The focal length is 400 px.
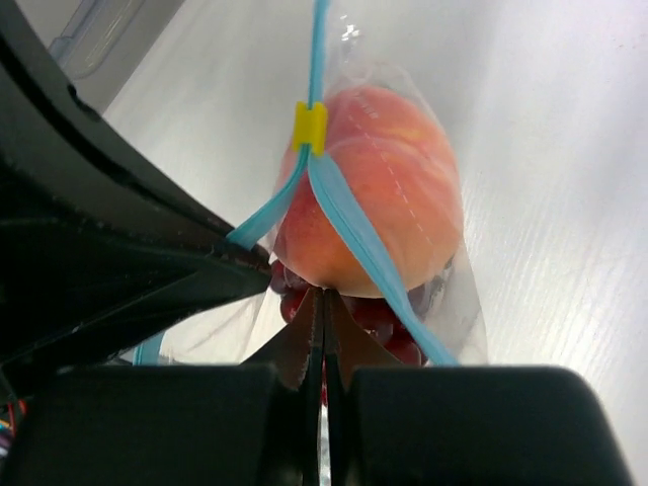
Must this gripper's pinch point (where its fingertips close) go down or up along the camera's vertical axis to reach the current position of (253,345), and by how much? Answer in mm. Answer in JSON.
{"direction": "down", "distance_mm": 57}

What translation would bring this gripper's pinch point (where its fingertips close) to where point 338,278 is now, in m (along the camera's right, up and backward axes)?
(0.005, 0.009, 0.013)

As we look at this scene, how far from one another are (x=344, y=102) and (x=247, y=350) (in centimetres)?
22.3

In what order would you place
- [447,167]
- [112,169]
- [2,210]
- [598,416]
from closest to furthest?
[598,416], [2,210], [112,169], [447,167]

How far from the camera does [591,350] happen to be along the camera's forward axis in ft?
0.833

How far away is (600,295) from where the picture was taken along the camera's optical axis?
0.248 meters

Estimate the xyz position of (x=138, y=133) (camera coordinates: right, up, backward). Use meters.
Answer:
(-0.145, 0.087, -0.300)

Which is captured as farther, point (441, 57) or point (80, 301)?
point (441, 57)

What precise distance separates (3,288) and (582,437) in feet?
0.341

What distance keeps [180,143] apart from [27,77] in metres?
0.235

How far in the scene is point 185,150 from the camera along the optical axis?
29.4cm

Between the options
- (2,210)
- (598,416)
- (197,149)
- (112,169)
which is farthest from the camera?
(197,149)

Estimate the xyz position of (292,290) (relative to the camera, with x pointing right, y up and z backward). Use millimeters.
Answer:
(-16, -19, -177)

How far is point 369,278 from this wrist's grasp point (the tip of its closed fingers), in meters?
0.023

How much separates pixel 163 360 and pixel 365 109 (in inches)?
11.05

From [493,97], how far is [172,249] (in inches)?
8.81

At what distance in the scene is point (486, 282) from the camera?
0.859 feet

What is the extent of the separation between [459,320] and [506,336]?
0.033 metres

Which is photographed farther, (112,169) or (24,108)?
(112,169)

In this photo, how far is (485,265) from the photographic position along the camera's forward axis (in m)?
0.260

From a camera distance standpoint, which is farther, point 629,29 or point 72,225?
point 629,29

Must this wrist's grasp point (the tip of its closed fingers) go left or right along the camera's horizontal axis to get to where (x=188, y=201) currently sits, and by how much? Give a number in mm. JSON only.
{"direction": "left", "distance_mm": 38}

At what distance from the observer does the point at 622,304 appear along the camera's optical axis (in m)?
0.246

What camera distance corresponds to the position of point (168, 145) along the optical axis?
296 mm

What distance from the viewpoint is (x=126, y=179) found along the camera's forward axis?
0.092 metres

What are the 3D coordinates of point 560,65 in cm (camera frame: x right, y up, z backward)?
(13.9, 10.9, -23.4)

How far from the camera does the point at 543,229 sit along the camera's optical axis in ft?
0.818
